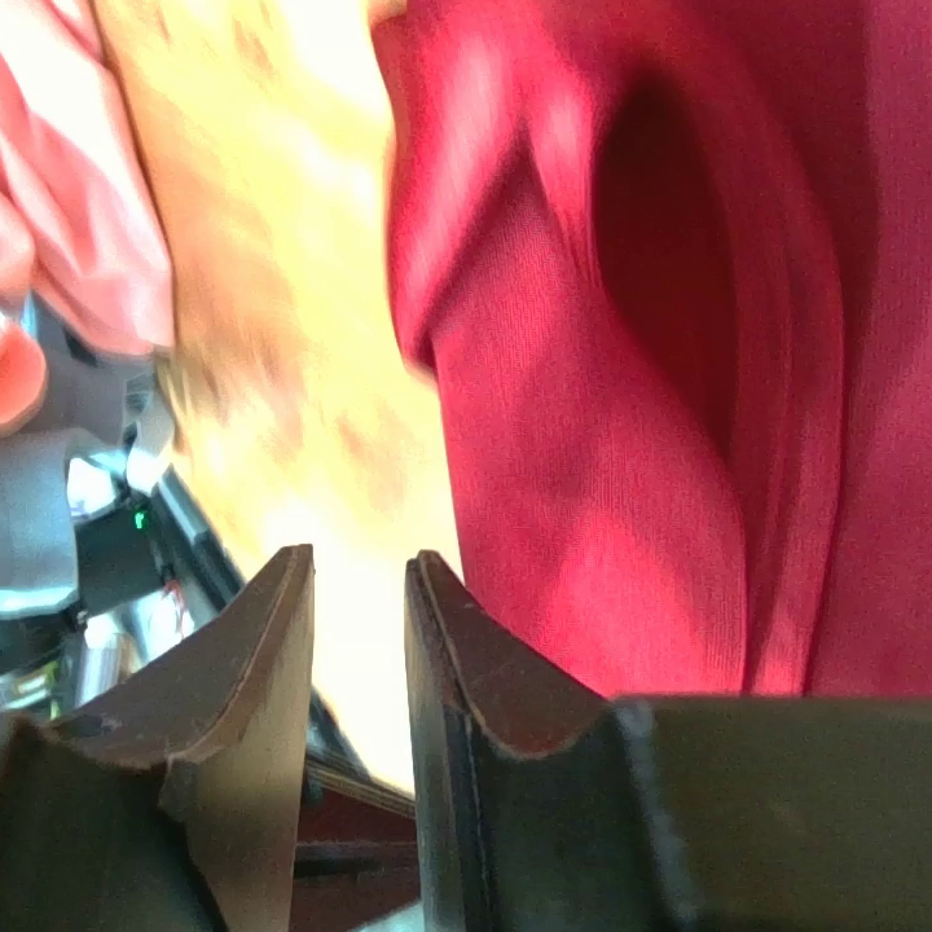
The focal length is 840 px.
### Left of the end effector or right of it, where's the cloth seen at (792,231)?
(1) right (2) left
(1)

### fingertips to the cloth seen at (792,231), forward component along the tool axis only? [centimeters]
0.9 centimetres

